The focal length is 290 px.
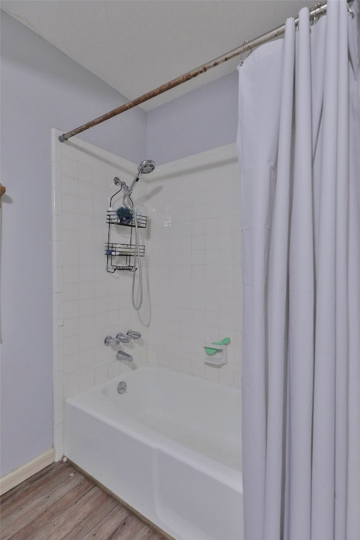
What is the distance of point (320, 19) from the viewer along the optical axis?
3.00ft

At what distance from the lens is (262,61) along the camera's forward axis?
0.99 metres

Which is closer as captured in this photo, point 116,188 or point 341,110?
point 341,110

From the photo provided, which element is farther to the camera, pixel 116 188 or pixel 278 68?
pixel 116 188

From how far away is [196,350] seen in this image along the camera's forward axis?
6.87 feet

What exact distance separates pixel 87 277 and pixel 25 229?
0.48m

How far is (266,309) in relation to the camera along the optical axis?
0.97m

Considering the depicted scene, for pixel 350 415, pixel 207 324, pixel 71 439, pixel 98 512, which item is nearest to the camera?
pixel 350 415

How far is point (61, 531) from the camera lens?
4.17 feet

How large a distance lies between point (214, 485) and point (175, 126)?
2.25 metres

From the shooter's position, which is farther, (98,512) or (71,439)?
(71,439)

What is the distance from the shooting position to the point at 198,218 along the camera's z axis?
207 cm

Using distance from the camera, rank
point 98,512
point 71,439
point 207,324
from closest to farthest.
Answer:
point 98,512 → point 71,439 → point 207,324

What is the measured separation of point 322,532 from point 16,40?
248 cm

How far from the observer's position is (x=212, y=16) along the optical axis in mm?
1498

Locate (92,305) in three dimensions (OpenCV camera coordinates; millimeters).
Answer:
(-585, 235, 1914)

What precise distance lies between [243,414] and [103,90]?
218 cm

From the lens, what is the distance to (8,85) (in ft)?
4.93

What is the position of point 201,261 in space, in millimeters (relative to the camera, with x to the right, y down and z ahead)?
(152, -63, 2064)

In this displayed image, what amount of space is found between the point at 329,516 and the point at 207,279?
1.38 m

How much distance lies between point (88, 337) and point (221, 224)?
46.1 inches

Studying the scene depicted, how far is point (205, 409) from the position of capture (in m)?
1.97

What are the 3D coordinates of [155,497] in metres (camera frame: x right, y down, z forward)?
(-0.11, 1.03, 1.29)
